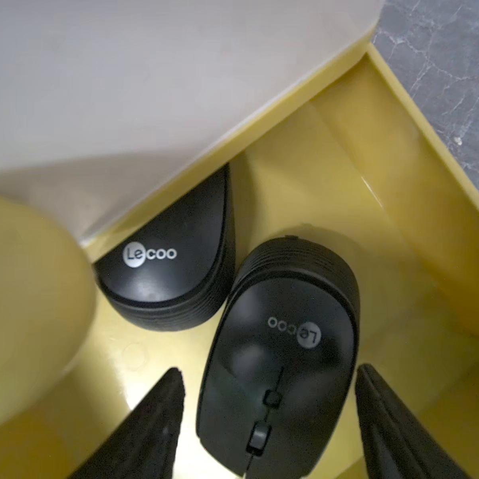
How far forward must the end effector still travel before its fingertips draw level with the black mouse located at (286, 343) (centimeters)?
Answer: 0.6 cm
aligned with the black mouse located at (286, 343) within 2.9 cm?
A: Yes
B: No
Answer: A
